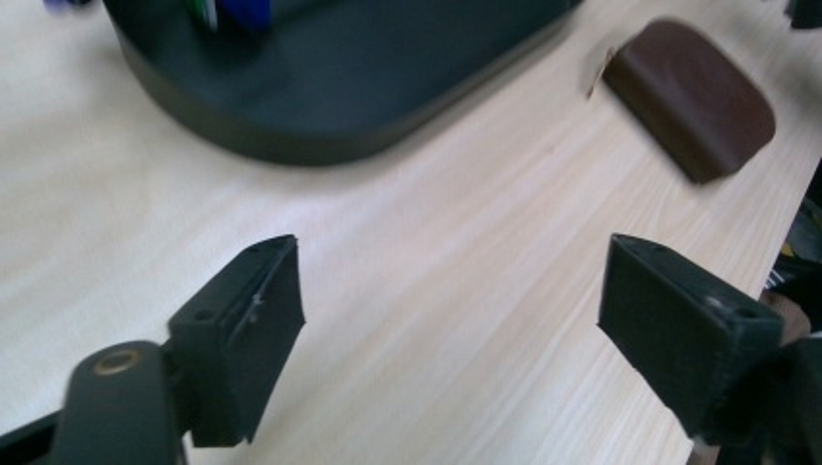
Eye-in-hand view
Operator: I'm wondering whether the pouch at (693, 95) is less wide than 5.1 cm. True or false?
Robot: false
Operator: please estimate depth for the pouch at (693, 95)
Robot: around 25.3 cm
